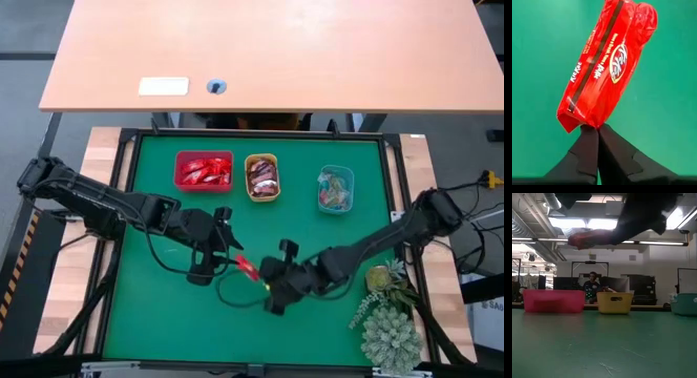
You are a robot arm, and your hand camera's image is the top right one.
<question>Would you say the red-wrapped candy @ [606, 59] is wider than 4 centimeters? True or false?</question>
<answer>False.</answer>
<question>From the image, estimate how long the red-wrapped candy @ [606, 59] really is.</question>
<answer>6.9 centimeters.</answer>
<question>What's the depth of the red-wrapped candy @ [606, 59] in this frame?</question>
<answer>10.2 centimeters.</answer>
